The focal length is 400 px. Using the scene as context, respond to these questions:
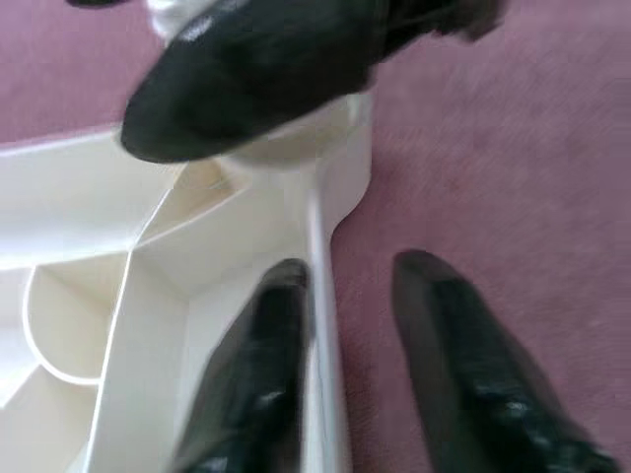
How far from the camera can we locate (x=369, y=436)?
115 mm

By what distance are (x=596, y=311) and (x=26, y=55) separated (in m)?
0.38

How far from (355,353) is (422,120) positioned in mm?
110

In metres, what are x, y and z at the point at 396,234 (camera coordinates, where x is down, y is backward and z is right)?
(0.000, -0.152, 0.030)

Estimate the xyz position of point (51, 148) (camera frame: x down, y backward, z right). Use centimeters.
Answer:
(-3.7, -16.9, -11.3)

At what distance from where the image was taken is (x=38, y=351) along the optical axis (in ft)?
0.45

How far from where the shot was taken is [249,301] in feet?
0.26

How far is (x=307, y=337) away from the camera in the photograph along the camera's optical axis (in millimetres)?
71

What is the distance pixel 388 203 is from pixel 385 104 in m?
0.06

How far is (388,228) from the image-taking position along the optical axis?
6.09 inches

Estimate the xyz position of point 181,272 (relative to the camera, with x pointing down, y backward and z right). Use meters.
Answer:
(0.015, -0.157, -0.054)

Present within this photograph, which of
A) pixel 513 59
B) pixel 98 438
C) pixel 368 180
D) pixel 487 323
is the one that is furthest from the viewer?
pixel 513 59

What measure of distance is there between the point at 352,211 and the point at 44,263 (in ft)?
0.40

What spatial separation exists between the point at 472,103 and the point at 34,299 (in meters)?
0.20

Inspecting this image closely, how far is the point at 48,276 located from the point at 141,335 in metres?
0.05

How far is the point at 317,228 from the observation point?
13.0cm

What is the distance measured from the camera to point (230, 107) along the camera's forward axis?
76 mm

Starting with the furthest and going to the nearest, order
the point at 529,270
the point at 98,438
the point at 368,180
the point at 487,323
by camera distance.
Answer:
the point at 368,180 > the point at 529,270 > the point at 98,438 > the point at 487,323

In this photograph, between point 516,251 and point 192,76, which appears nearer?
point 192,76

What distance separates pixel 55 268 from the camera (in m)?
0.16

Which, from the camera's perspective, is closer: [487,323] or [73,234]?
[487,323]

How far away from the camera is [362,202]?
6.44 inches
